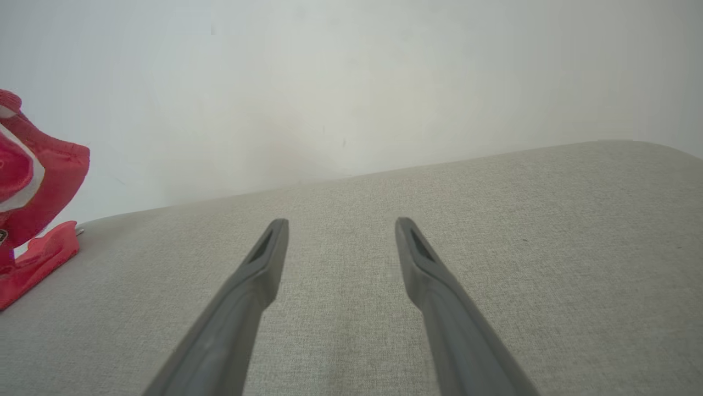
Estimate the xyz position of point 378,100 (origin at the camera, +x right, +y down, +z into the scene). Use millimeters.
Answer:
(49, -165, 463)

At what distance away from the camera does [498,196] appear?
0.262 meters

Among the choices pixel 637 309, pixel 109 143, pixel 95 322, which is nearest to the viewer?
pixel 637 309

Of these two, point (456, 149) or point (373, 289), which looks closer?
point (373, 289)

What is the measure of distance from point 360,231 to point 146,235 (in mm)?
286

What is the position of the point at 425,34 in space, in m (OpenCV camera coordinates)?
(0.115, -0.245, 0.404)

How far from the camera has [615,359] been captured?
128mm

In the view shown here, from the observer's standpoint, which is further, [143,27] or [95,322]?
[143,27]

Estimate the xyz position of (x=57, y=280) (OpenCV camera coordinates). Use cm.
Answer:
(-34.1, 9.9, 29.7)

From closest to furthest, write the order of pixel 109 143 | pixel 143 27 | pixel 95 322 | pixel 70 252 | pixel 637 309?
pixel 637 309
pixel 95 322
pixel 70 252
pixel 143 27
pixel 109 143

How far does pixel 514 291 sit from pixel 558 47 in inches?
16.09

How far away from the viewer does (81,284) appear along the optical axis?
279 mm

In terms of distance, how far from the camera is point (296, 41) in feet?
1.414

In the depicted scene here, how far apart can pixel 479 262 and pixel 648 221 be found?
140 mm

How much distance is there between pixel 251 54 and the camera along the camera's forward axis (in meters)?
0.447

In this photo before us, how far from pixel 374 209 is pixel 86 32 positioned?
0.613 meters

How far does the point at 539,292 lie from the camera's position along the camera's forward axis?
168 mm

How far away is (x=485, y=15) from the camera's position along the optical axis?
381 millimetres

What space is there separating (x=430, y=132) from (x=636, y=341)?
39.5cm

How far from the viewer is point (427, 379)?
0.143 meters

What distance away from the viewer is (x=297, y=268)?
234 millimetres

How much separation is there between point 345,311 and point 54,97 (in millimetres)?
756

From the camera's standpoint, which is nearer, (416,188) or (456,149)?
(416,188)
